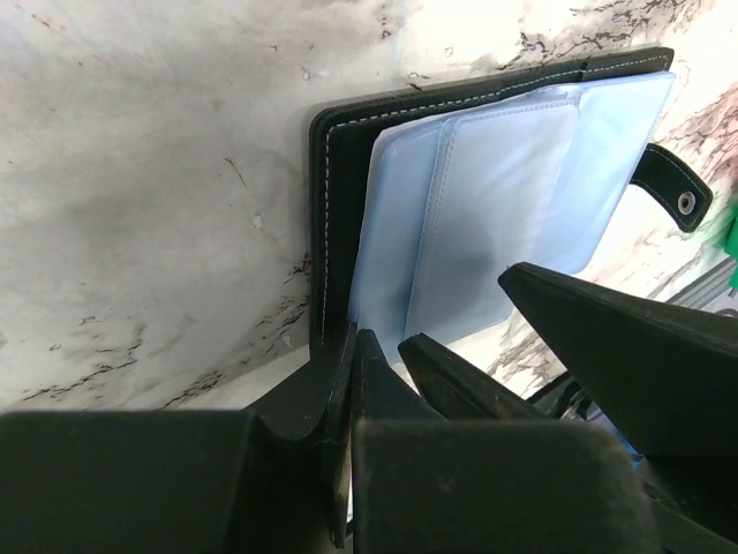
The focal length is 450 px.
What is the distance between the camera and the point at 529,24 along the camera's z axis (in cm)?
12.6

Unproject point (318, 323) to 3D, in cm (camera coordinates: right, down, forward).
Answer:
(-1.6, 1.3, 13.8)

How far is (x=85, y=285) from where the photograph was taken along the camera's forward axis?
9.4 cm

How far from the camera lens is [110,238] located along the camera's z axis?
0.300ft

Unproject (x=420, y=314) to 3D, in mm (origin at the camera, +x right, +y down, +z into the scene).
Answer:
(17, 11, 159)

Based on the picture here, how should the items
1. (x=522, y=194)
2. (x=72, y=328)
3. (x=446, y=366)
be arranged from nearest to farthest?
(x=72, y=328) → (x=446, y=366) → (x=522, y=194)

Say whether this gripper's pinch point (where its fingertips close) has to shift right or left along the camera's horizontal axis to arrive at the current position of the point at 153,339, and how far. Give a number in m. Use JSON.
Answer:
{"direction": "left", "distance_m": 0.048}

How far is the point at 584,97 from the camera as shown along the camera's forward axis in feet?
0.474

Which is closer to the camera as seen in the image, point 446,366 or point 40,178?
point 40,178

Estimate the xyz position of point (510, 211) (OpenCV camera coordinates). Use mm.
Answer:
(47, -24, 152)

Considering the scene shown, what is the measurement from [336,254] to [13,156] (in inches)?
2.80

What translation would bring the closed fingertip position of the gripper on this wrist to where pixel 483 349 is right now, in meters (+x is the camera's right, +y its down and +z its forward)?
(0.065, 0.016, 0.089)

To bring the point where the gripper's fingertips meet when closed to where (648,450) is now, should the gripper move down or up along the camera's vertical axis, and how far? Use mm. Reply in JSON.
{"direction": "down", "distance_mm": 36}

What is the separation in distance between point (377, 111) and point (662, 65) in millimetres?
139

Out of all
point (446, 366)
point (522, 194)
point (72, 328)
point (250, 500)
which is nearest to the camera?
point (250, 500)

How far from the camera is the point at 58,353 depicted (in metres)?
0.099

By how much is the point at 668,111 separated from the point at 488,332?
0.134 meters

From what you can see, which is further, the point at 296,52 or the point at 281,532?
the point at 296,52

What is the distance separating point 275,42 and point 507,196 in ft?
0.288

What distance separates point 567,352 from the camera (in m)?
0.153

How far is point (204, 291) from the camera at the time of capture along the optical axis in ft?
0.370

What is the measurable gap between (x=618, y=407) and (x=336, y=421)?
11.3 centimetres

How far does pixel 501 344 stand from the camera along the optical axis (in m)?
0.250

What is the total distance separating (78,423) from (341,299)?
104 millimetres

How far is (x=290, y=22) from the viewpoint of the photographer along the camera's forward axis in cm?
8.8

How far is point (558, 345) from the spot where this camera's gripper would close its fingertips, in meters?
0.071

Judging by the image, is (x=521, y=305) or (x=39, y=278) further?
(x=521, y=305)
